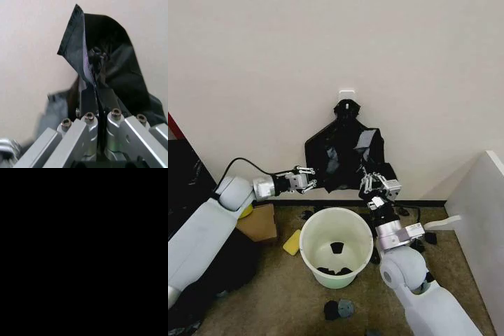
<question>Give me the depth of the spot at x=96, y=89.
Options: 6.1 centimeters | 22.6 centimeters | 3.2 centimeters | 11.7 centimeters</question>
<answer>11.7 centimeters</answer>
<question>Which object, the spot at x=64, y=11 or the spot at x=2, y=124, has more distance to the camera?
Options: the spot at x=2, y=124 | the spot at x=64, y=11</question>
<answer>the spot at x=2, y=124</answer>
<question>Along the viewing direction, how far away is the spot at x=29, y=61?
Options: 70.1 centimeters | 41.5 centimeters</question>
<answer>41.5 centimeters</answer>
